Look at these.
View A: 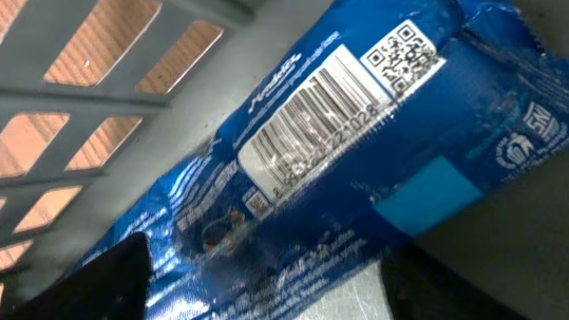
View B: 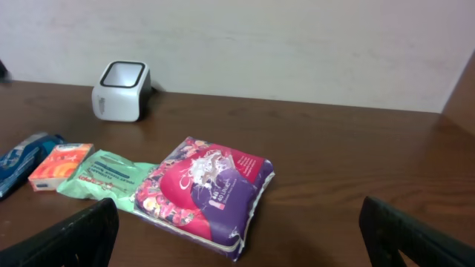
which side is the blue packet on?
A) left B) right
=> A) left
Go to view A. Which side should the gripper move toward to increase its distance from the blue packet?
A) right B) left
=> B) left
